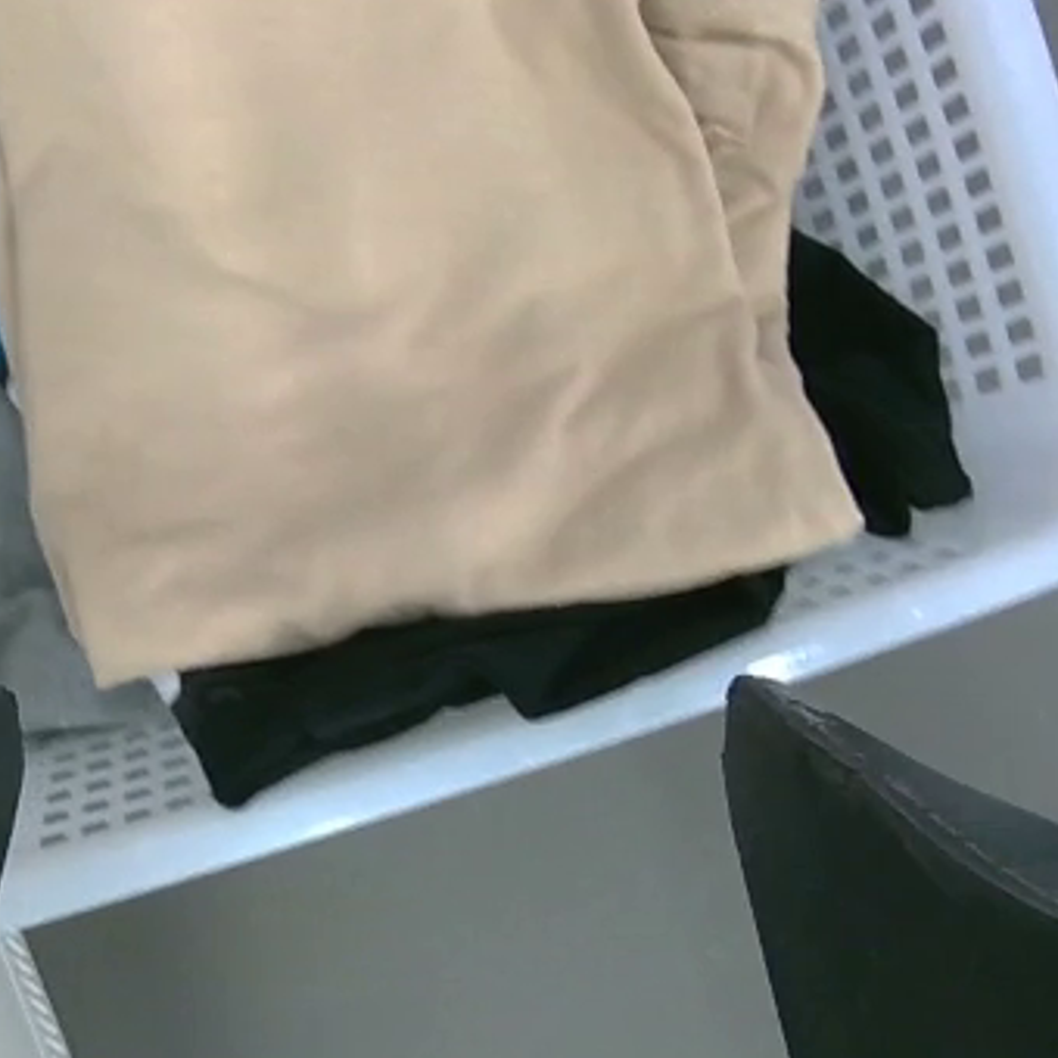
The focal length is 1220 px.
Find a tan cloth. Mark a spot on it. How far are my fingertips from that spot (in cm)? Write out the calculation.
Where the fingertips would meet: at (365, 709), depth ≈ 14.9 cm
Tan cloth: at (381, 309), depth ≈ 33.7 cm
Forward = object depth − fingertip depth = 33.7 − 14.9 = 18.8 cm
Right of the fingertips ≈ 0.5 cm
Down from the fingertips ≈ -8.6 cm
Straight-line distance = √(forward² + right² + down²) = √(18.8² + 0.5² + (-8.6)²) = 20.7 cm
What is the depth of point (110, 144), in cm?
31.8
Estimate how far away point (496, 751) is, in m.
0.291
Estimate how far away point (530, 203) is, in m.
0.345
